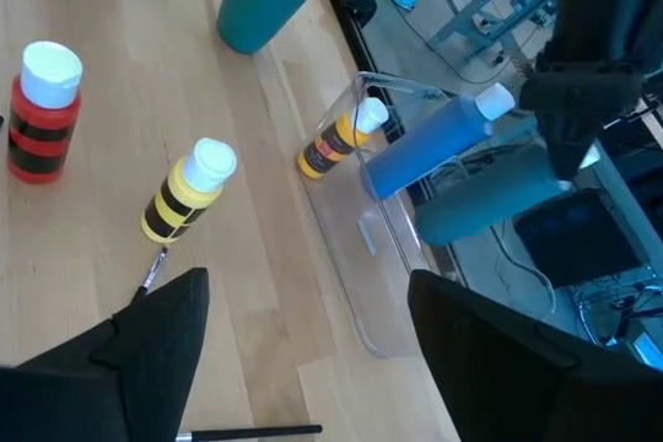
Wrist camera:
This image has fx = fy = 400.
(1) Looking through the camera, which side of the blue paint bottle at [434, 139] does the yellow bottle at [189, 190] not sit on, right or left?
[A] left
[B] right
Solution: [B]
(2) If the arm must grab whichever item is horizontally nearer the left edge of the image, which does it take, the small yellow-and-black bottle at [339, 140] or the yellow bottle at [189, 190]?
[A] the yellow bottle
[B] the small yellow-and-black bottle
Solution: [A]
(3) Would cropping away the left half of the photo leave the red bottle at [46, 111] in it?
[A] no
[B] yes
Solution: [A]
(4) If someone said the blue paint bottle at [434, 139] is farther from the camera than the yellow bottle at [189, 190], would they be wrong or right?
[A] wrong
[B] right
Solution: [B]
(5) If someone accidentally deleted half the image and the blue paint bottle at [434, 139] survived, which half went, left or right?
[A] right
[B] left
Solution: [B]
